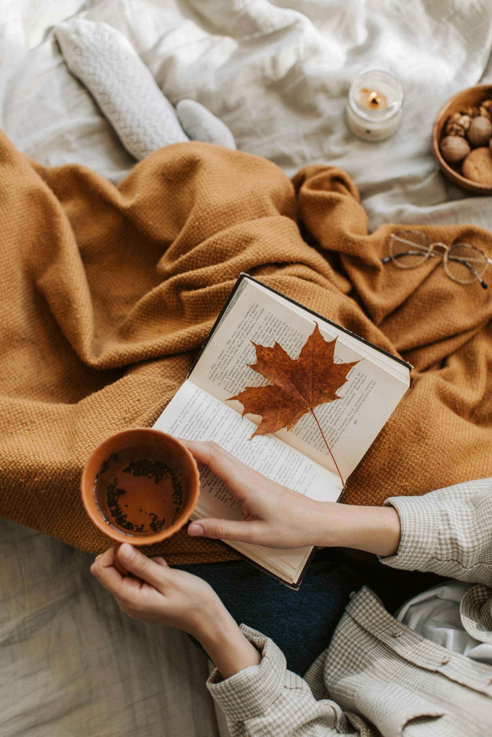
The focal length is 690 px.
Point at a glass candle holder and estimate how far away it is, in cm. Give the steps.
Position in the image: (375, 104)
Endpoints: (370, 140), (379, 68)
Span in pixels = sqrt((379 - 370)**2 + (140 - 68)**2) = 73 px
True span ~ 9.2 cm
Depth = focal length * true span / span in pixels = 690 * 9.2 / 73 = 87.0 cm
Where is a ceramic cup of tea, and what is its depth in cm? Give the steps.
Position in the image: (139, 486)
Endpoints: (107, 535), (175, 438)
Span in pixels = sqrt((175 - 107)**2 + (535 - 438)**2) = 118 px
True span ~ 10.3 cm
Depth = focal length * true span / span in pixels = 690 * 10.3 / 118 = 60.2 cm
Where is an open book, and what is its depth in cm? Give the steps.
Position in the image: (280, 446)
Endpoints: (276, 577), (282, 296)
Span in pixels = sqrt((282 - 276)**2 + (577 - 296)**2) = 281 px
True span ~ 27.7 cm
Depth = focal length * true span / span in pixels = 690 * 27.7 / 281 = 68.0 cm
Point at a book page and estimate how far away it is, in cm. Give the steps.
Position in the image: (292, 334)
Endpoints: (221, 323), (378, 432)
Span in pixels = sqrt((378 - 221)**2 + (432 - 323)**2) = 191 px
True span ~ 18.8 cm
Depth = focal length * true span / span in pixels = 690 * 18.8 / 191 = 67.9 cm
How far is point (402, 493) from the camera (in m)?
0.715
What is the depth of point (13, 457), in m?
0.681
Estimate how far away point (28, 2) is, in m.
0.910
